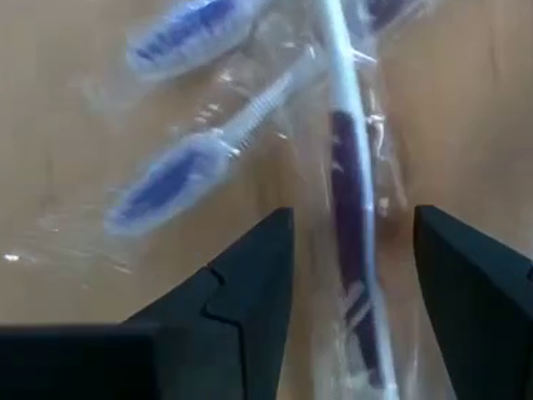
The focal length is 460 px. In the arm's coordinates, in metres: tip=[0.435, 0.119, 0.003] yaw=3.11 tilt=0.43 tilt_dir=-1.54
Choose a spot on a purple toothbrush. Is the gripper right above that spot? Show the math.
Purple toothbrush: at (343, 194)
Where the gripper would land: (361, 221)
Offset right in the picture ≈ -0.004 m
Offset up in the picture ≈ 0.006 m
Picture right, in the arm's axes = (cos(yaw), sin(yaw)) = (cos(3.11), sin(3.11)) = (-1.000, 0.032)
Picture up, in the arm's axes = (-sin(yaw), cos(yaw)) = (-0.032, -1.000)
Move = offset right · picture right + offset up · picture up = -0.004 · (-1.000, 0.032) + 0.006 · (-0.032, -1.000) = (0.004, -0.006) m
Goal = tip + move = (0.435, 0.119) + (0.004, -0.006) = (0.439, 0.113) m
Distance to move = √(0.004² + (-0.006)²) = 0.007 m
Lined up (within 0.02 m)? 0.007 < 0.02, so yes
